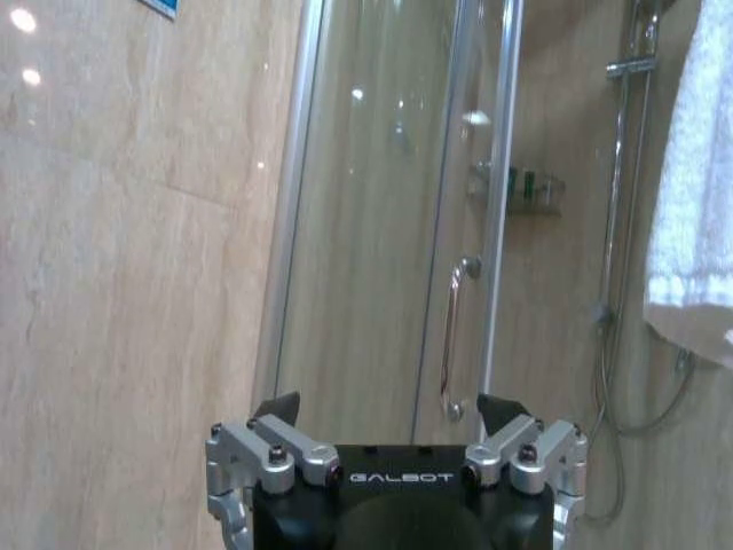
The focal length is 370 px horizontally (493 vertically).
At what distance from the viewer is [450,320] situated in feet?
1.52

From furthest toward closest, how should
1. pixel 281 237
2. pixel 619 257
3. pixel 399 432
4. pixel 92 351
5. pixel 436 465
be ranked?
pixel 619 257
pixel 281 237
pixel 92 351
pixel 399 432
pixel 436 465

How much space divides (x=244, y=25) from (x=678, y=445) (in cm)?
114.5

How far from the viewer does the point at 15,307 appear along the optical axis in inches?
19.94

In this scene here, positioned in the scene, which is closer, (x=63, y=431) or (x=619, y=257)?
(x=63, y=431)

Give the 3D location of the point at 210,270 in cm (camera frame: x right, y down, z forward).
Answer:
(-29.0, -1.2, 67.0)

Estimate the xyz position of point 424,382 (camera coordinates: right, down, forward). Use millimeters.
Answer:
(70, 100, 488)

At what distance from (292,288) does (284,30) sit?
1.255ft

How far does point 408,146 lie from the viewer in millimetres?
572

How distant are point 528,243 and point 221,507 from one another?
117.7 centimetres

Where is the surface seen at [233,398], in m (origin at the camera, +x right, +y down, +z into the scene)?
(-0.264, 0.170, 0.710)

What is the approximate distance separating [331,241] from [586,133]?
0.85 m

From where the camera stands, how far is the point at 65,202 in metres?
0.54

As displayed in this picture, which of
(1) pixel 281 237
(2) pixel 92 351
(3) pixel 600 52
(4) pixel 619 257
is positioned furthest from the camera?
(3) pixel 600 52

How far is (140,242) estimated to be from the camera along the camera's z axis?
0.60 metres

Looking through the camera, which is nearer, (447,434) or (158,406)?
(447,434)

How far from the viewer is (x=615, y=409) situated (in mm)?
948

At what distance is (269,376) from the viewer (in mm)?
724

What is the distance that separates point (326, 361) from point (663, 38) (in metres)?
1.08

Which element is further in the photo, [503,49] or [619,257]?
[619,257]

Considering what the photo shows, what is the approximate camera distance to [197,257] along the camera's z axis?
65.4 cm

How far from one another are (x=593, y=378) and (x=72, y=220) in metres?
1.16

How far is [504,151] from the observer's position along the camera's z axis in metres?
0.47
